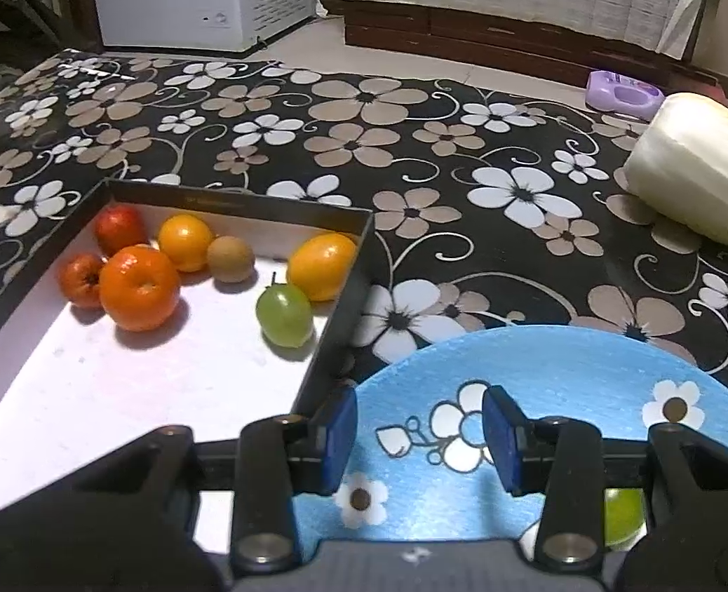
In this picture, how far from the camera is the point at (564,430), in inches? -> Roughly 3.5 in.
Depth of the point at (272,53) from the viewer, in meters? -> Roughly 1.745 m.
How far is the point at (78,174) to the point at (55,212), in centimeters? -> Roughly 5.1 cm.
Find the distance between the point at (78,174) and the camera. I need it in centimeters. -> Roughly 37.6 cm.
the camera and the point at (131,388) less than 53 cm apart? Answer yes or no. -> Yes.
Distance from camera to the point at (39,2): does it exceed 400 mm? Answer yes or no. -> Yes.
